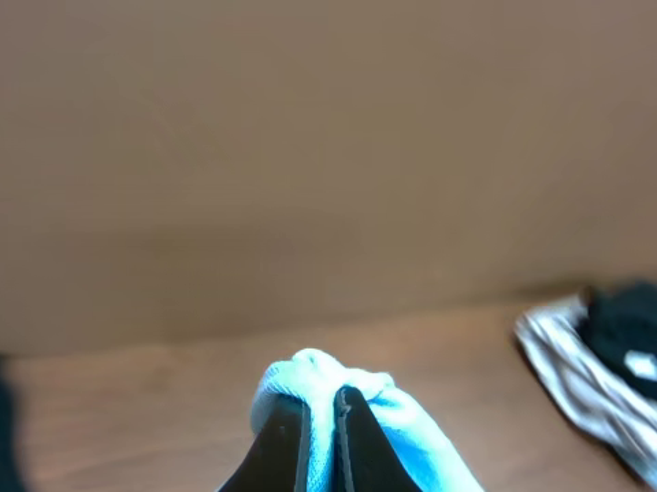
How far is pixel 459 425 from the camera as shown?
604mm

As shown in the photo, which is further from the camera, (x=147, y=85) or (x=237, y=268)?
(x=237, y=268)

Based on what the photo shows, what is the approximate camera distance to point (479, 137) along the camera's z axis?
0.48 meters

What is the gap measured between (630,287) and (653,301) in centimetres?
3.3

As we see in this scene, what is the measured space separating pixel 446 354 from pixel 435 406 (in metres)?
0.09

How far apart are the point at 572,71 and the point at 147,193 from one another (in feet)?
1.45

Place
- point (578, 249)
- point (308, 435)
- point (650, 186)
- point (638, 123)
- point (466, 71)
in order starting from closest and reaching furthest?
point (308, 435) < point (466, 71) < point (638, 123) < point (650, 186) < point (578, 249)

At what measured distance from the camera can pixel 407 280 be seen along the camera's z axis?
0.67 m

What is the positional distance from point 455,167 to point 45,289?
0.50 metres

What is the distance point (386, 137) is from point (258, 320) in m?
0.35

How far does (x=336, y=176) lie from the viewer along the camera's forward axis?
1.574ft

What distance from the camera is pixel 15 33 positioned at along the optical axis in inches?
12.33

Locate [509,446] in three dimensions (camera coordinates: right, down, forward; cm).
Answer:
(24.2, 26.8, 58.9)

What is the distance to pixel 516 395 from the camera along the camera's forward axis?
642 millimetres

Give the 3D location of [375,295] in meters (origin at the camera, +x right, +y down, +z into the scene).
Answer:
(0.072, 0.076, 0.679)

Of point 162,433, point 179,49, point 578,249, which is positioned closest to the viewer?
point 179,49

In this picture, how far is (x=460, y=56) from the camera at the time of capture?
400 millimetres

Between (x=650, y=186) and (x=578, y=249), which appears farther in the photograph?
(x=578, y=249)

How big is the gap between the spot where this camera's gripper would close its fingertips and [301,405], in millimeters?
15

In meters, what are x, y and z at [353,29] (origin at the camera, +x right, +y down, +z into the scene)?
(0.020, -0.176, 0.360)

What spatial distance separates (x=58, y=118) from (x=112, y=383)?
390 mm

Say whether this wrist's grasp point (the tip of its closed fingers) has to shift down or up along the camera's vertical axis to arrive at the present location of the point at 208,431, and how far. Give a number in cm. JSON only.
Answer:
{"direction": "down", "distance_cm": 20.7}

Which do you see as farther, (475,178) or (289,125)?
(475,178)

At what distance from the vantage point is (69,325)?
1.936 ft

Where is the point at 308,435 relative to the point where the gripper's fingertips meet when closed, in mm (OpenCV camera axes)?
(-3, -3, -22)

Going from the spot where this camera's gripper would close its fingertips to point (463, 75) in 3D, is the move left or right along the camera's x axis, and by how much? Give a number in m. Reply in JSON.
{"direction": "right", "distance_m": 0.127}

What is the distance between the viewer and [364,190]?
50.5 cm
